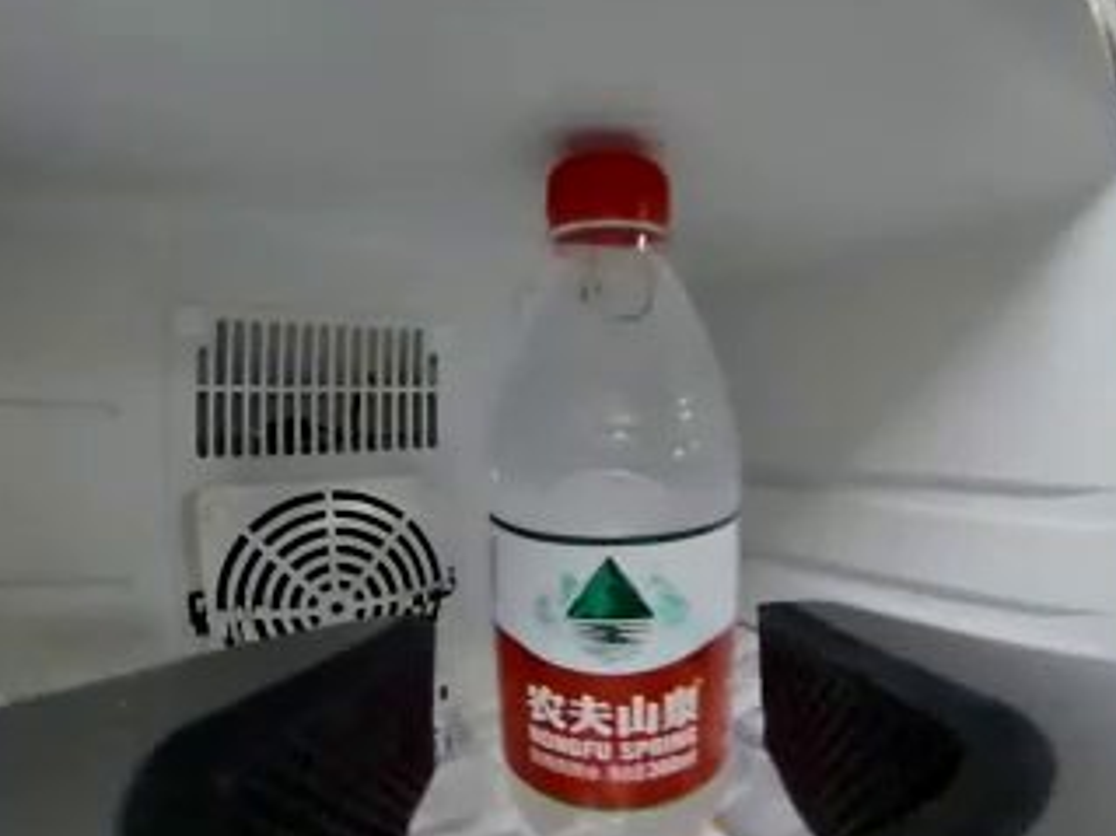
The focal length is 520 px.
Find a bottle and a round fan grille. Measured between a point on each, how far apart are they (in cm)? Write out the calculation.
Bottle: pixel (610, 424), depth ≈ 10.4 cm
Round fan grille: pixel (330, 554), depth ≈ 17.1 cm
Difference across the image ≈ 11.1 cm
Depth difference = 17.1 - 10.4 = 6.7 cm
Distance = √(difference across the image² + depth difference²) = √(11.1² + 6.7²) = 13.0 cm
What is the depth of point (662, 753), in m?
0.10
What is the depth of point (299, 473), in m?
0.17
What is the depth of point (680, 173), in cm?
15.4
